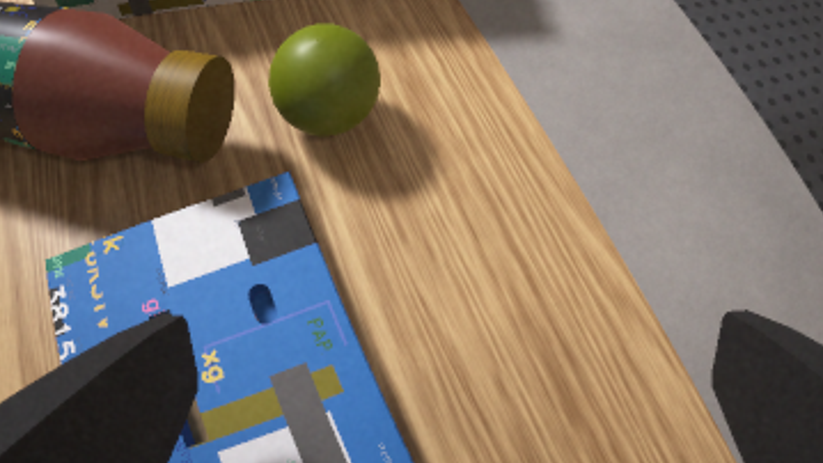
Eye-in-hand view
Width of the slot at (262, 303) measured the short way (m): 0.006
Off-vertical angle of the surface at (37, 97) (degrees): 40
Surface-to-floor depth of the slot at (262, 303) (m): 0.006
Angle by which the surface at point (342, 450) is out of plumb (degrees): 90
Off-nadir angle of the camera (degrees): 28
